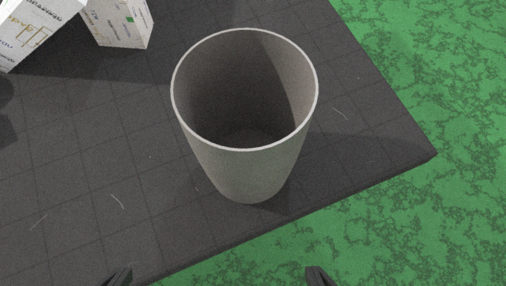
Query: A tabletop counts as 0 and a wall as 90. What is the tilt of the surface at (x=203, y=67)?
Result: 89 deg
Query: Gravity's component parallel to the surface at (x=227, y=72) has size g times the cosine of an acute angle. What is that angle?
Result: 2 deg
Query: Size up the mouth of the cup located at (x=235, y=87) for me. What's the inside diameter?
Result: 3.7 inches
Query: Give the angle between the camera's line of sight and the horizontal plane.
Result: 65 deg
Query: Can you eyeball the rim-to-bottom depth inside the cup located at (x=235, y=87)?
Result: 5.6 inches
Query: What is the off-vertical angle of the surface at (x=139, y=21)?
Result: 0 deg
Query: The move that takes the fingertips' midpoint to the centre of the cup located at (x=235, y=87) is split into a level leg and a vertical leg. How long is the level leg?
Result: 4.8 inches
